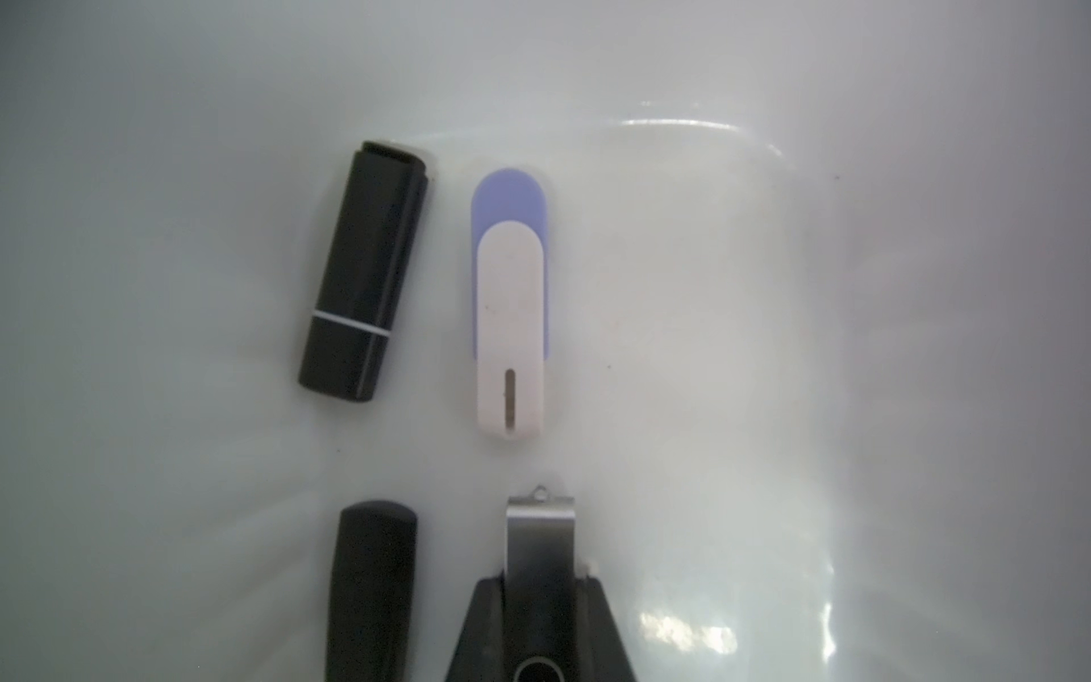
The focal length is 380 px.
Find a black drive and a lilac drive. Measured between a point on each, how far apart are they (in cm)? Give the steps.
Black drive: at (362, 271), depth ~ 8.9 cm
Lilac drive: at (511, 306), depth ~ 9.1 cm
Offset in the image plane ~ 3.5 cm
Depth offset = 9.1 - 8.9 = 0.2 cm
Distance = sqrt(offset in the image plane**2 + depth offset**2) = sqrt(3.5**2 + 0.2**2) = 3.5 cm
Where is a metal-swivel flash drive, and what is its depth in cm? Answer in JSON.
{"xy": [541, 531], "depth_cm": 9.0}
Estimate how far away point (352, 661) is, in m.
0.092
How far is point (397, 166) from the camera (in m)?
0.089
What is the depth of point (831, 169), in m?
0.096
